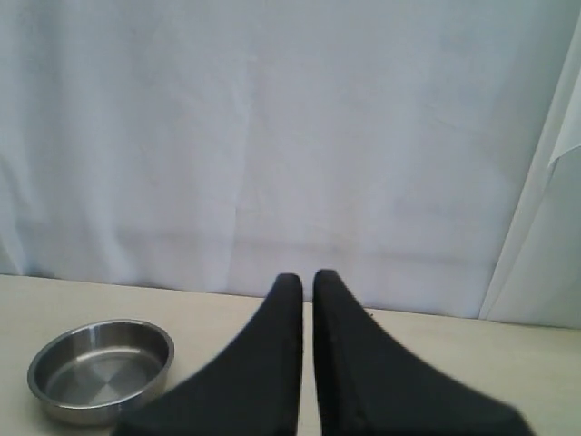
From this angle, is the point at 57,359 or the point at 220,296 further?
the point at 220,296

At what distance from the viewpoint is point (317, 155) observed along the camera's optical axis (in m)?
0.762

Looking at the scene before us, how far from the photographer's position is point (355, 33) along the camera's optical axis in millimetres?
689

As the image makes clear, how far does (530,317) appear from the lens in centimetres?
82.1

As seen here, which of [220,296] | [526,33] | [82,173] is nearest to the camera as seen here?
[526,33]

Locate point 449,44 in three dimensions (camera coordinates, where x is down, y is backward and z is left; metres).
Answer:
(-0.236, -0.685, -0.243)

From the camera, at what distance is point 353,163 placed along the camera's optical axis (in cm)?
76.1

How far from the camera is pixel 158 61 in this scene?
72.6 cm

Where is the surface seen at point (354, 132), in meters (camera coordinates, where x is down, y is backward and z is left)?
(-0.113, -0.743, -0.107)

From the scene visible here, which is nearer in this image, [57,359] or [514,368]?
[57,359]

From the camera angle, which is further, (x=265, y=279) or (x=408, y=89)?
(x=265, y=279)

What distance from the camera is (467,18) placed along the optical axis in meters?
0.670

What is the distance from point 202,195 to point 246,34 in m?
0.284

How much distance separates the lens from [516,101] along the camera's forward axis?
2.317 feet

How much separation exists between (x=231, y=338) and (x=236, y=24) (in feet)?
1.641

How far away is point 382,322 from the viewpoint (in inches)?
31.72

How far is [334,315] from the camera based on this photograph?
0.090 m

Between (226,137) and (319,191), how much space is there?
0.606ft

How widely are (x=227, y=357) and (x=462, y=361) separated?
736mm

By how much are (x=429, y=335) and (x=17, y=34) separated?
2.773ft

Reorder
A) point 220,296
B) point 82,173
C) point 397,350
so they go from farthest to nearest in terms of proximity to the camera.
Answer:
point 220,296 → point 82,173 → point 397,350

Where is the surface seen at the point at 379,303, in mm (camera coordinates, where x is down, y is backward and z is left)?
(195, -846, -168)

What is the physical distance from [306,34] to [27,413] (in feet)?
2.115
